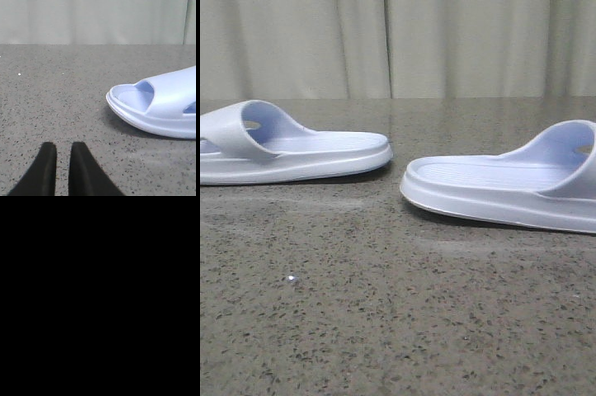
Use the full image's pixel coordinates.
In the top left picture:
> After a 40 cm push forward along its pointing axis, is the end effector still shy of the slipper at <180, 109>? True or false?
false
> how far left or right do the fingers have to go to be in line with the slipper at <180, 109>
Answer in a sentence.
The left/right gap between the gripper fingers and the slipper at <180, 109> measures 12.0 cm to the right.
